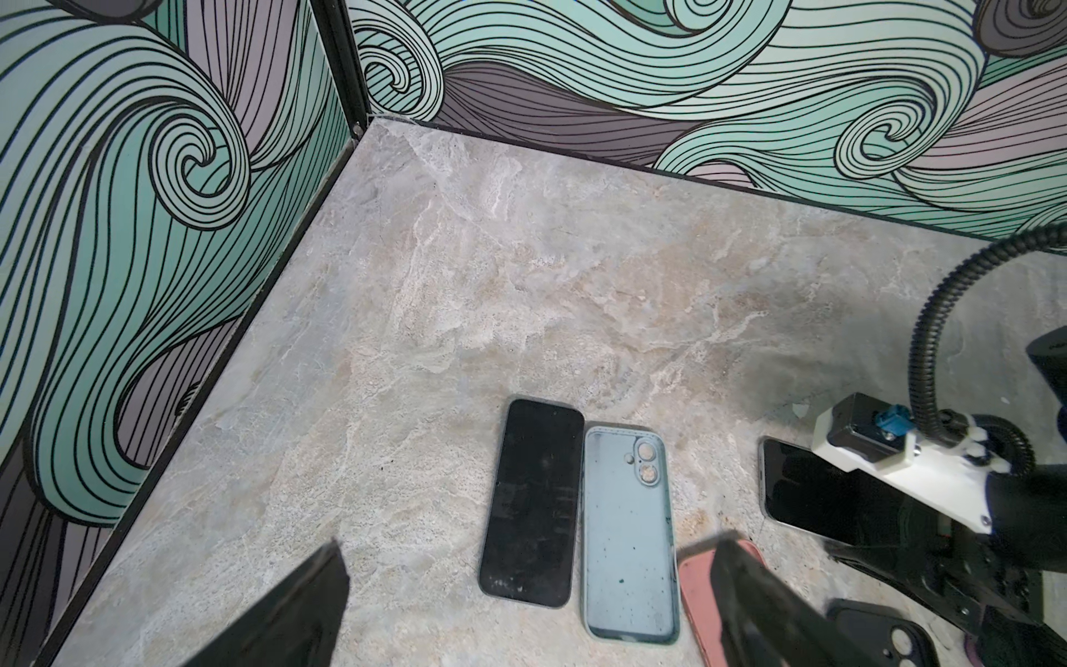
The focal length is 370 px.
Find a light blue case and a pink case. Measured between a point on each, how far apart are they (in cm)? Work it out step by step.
Light blue case: at (628, 533), depth: about 30.9 cm
Pink case: at (694, 571), depth: about 30.2 cm
Offset in the image plane: about 5.8 cm
Depth offset = 30.9 - 30.2 = 0.7 cm
Total distance = sqrt(offset in the image plane^2 + depth offset^2) = sqrt(5.8^2 + 0.7^2) = 5.8 cm
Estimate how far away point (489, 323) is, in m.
0.395
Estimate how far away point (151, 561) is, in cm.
27.2
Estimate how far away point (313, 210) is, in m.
0.495
